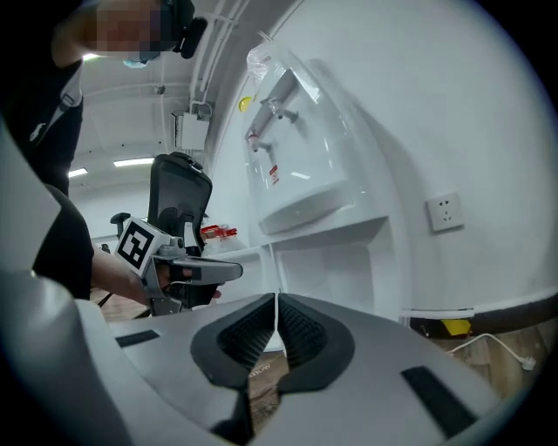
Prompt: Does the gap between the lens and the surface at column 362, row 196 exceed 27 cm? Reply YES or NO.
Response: NO

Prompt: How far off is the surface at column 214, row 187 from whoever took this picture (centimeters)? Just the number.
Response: 241.5

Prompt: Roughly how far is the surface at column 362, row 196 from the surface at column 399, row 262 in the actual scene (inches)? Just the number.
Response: 3.9

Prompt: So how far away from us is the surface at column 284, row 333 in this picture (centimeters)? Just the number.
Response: 8.7

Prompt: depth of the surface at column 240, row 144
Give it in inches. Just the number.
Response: 46.3

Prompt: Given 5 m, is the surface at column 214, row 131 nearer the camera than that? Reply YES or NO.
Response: YES

